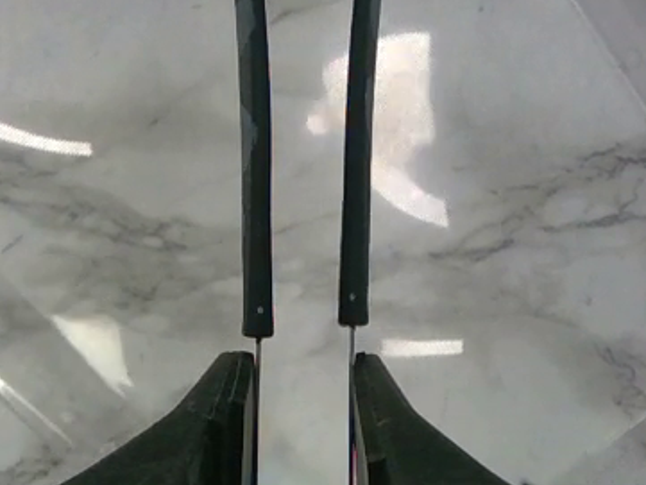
Question: How far does the spot at (x=627, y=433) lie from the point of view of this shot?
A. 509 millimeters
B. 973 millimeters
C. 266 millimeters
Answer: C.

Question: The spot at (x=410, y=140) is how far from the camera?
A. 109 millimeters
B. 235 millimeters
Answer: B.

Question: distance the spot at (x=8, y=423) and the spot at (x=627, y=433)
A. 426 millimeters
B. 126 millimeters
C. 232 millimeters
Answer: C.

Question: Need the farther of the spot at (x=11, y=31) and the spot at (x=505, y=435) from the camera.
A. the spot at (x=505, y=435)
B. the spot at (x=11, y=31)
Answer: A.

Question: The spot at (x=11, y=31) is how far from the spot at (x=410, y=140)?
A. 552 millimeters
B. 130 millimeters
C. 268 millimeters
Answer: B.

Question: Quick check: how far is the spot at (x=505, y=435) from the spot at (x=129, y=108)?
A. 333 millimeters
B. 179 millimeters
Answer: B.

Question: Range to the spot at (x=8, y=423)?
A. 248 millimeters
B. 166 millimeters
C. 110 millimeters
Answer: A.

